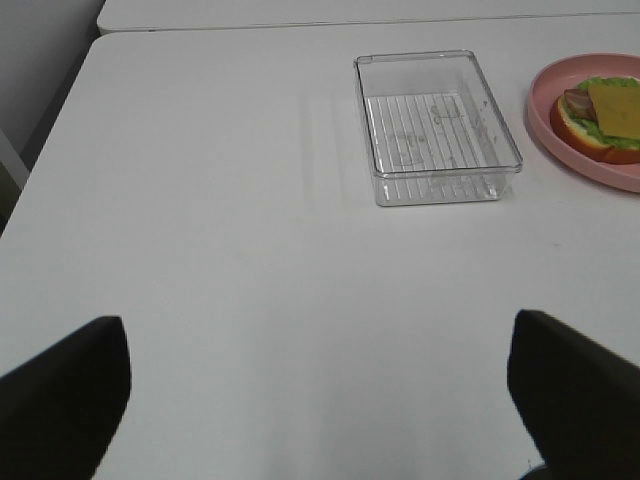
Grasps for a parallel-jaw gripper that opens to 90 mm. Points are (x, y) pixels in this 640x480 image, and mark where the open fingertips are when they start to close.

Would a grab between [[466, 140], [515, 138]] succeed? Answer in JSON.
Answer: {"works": true}

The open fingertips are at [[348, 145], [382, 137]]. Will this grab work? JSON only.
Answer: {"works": true}

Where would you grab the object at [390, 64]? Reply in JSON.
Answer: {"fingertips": [[462, 126], [510, 125]]}

